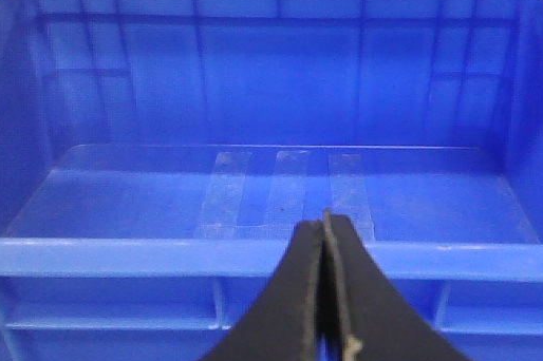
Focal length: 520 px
How far forward until the jaws are level with the empty blue box at [138, 258]?
around 3.1 centimetres
For alignment with the empty blue box at [138, 258], is a left correction of the hand required? Return a boolean.
true
